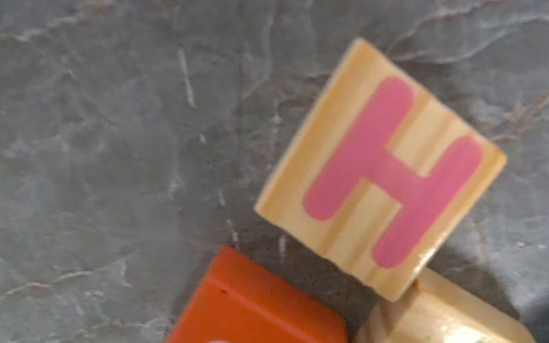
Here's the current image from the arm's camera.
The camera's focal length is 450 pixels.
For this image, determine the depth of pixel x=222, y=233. About 92 millimeters.
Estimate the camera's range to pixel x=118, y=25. About 85 millimeters.
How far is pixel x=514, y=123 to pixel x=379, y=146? About 30 millimeters.
